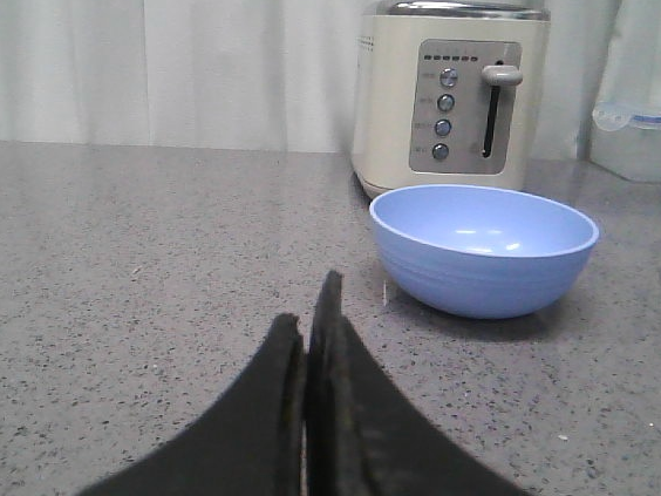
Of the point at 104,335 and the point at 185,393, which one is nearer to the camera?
the point at 185,393

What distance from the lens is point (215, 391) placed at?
0.886ft

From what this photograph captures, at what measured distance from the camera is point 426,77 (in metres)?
0.47

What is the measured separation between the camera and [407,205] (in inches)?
15.73

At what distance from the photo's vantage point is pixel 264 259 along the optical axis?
41.7 cm

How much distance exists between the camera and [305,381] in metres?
0.11

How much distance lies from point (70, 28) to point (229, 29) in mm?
193

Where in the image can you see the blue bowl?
[484, 248]

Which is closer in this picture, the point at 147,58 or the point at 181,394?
the point at 181,394

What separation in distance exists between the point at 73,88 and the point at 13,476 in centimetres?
61.6

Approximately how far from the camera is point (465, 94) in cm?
47.2

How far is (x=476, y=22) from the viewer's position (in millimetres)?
451

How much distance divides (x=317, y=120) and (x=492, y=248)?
0.41m

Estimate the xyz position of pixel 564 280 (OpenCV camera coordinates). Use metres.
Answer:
(0.125, 0.017, 0.313)

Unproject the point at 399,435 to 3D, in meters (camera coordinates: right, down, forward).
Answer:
(0.009, 0.024, 0.076)

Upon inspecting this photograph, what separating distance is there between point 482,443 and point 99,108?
0.66 metres

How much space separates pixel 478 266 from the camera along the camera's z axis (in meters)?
0.30
